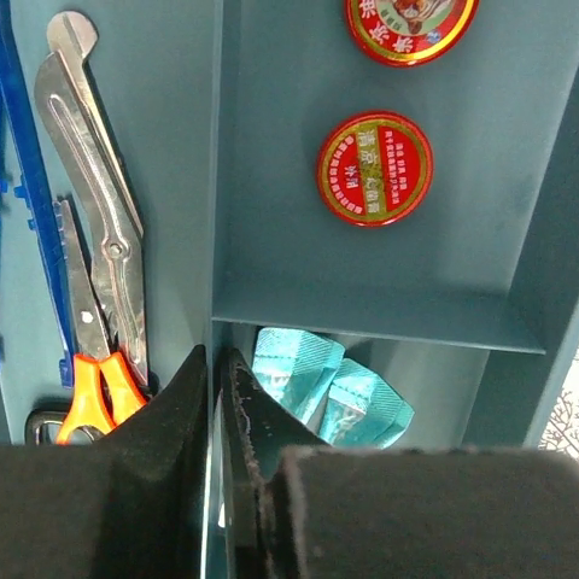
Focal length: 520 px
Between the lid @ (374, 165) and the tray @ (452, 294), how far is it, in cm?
The distance is about 4.2 centimeters.
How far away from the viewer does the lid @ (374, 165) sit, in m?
Maybe 0.119 meters.
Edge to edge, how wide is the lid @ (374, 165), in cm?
It measures about 2.6 centimeters.
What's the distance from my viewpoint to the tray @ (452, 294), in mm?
Roughly 134 millimeters.
